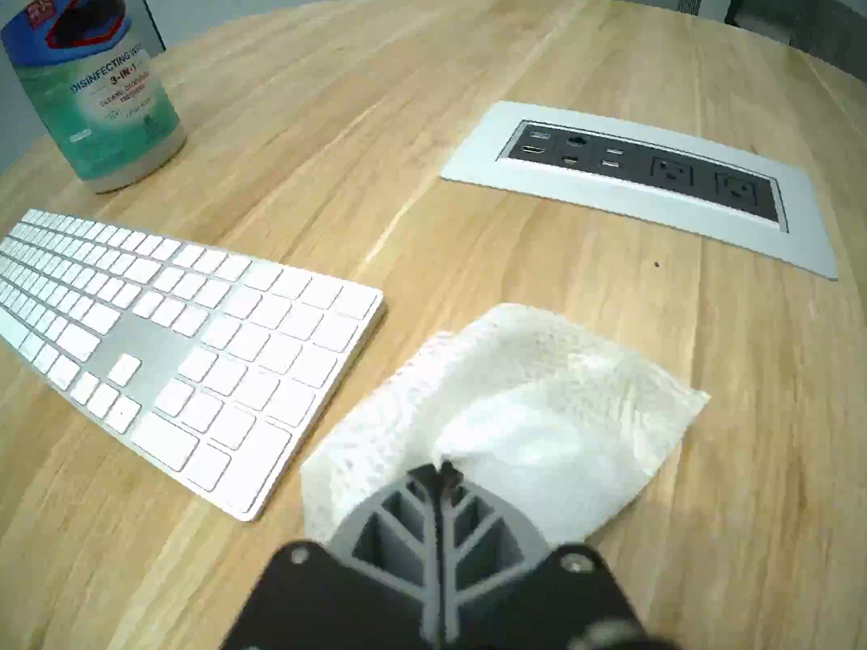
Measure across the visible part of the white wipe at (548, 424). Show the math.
Actual span ≈ 13.2 cm
Endpoints: (340, 421), (687, 426)
Span in the image = √((687 − 340)² + (426 − 421)²) = 347 px
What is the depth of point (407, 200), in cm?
23.9
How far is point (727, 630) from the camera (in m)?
0.107
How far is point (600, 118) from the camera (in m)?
0.278
